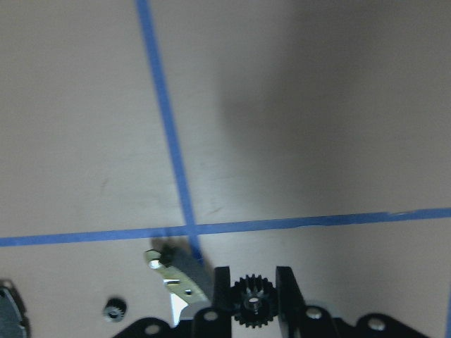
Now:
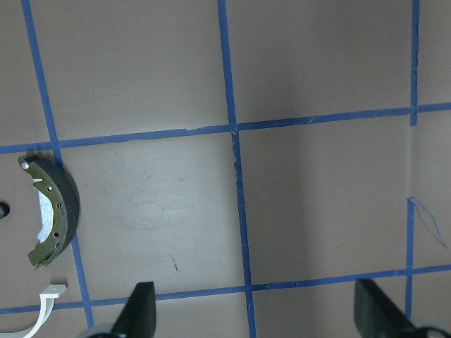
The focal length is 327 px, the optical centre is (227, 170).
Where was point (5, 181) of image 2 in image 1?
[121, 274]
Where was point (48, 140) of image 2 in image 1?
[182, 224]
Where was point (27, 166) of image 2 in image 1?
[157, 266]
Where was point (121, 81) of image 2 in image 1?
[297, 142]
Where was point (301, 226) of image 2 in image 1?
out of view
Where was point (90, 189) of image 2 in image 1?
hidden
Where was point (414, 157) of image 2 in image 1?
out of view
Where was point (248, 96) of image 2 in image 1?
out of view
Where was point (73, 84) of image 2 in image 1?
[223, 148]
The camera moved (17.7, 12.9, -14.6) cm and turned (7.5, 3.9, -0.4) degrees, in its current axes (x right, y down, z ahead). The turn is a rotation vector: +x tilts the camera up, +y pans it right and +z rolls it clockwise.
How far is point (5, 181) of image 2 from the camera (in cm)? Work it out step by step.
Match in image 1: (121, 274)
Lens distortion: small
Corrected for the turn = (121, 274) rotated by (-7.5, -3.9, 0.4) degrees = (88, 326)
Parallax in y = 326 - 181 = 145 px
Pixels from centre = 326 - 170 = 156 px
Depth = (focal length * move down - pixels from centre * move ahead) / parallax = (327 * 12.9 - 156 * (-14.6)) / 145 = (4218.3 - (-2277.6)) / 145 = 6495.9 / 145 = 44.8 cm
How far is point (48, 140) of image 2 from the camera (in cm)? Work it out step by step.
Match in image 1: (182, 224)
Lens distortion: small
Corrected for the turn = (182, 224) rotated by (-7.5, -3.9, 0.4) degrees = (157, 270)
Parallax in y = 270 - 140 = 130 px
Pixels from centre = 270 - 170 = 100 px
Depth = (focal length * move down - pixels from centre * move ahead) / parallax = (327 * 12.9 - 100 * (-14.6)) / 130 = (4218.3 - (-1460)) / 130 = 5678.3 / 130 = 43.7 cm
